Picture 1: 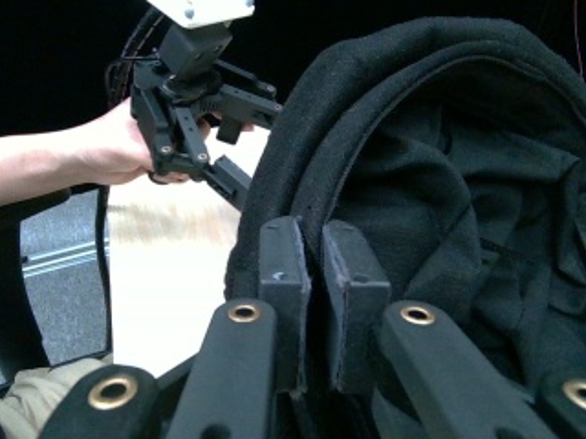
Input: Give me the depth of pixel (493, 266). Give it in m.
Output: 0.184m
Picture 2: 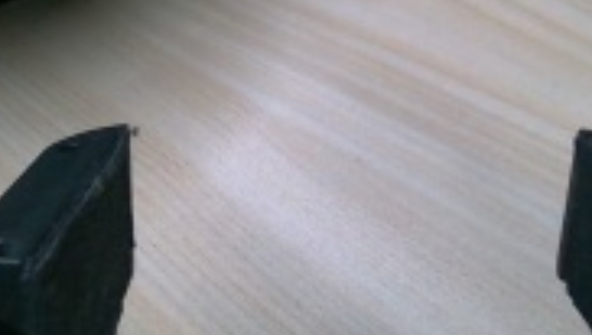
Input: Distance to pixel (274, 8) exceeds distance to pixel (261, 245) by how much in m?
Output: 0.043m
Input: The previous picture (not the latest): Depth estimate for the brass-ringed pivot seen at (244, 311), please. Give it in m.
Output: 0.069m
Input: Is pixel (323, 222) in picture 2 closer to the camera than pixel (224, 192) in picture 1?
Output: Yes
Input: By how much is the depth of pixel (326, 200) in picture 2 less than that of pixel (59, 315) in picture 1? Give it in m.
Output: 0.980m
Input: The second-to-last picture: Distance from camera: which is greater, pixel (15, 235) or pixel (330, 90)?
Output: Pixel (15, 235)
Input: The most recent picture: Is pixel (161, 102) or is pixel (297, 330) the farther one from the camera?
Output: Pixel (161, 102)
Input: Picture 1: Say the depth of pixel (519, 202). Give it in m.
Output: 0.182m
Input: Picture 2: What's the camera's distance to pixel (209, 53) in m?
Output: 0.196m
